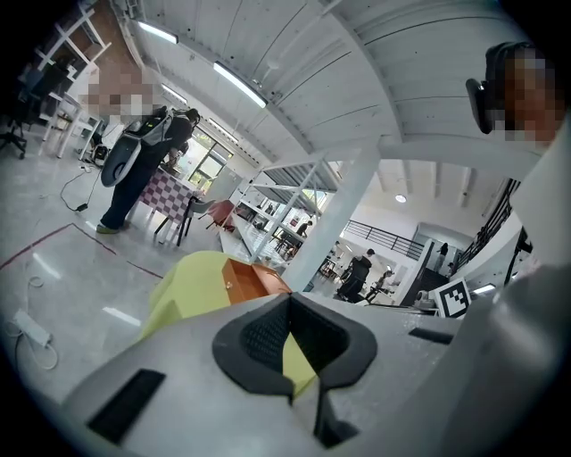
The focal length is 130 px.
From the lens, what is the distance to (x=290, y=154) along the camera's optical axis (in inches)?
153.38

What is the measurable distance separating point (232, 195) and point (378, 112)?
4.74m

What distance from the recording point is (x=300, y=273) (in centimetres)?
148.3

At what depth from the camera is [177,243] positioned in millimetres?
1537

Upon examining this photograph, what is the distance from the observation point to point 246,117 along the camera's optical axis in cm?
311.1

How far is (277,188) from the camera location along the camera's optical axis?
188.0 cm

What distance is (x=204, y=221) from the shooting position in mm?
3203

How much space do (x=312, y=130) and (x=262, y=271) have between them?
2950mm

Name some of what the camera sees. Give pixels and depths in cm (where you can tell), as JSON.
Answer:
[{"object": "box", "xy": [251, 281], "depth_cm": 52.8}, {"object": "white column", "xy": [335, 224], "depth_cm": 154.5}, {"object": "person", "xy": [144, 170]}]

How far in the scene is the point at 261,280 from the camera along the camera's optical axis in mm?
458

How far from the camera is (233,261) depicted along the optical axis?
0.49 metres

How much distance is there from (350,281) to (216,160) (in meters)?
5.33

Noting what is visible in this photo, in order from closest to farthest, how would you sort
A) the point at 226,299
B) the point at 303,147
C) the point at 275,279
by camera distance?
the point at 226,299 → the point at 275,279 → the point at 303,147

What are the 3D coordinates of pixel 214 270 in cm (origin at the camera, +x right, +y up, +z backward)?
(-26.3, -16.7, -45.6)

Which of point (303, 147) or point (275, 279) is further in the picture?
point (303, 147)

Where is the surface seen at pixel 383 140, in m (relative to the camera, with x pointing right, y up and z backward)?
(1.450, 1.256, -1.563)

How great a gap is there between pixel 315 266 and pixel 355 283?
1310mm

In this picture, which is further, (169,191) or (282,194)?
(282,194)
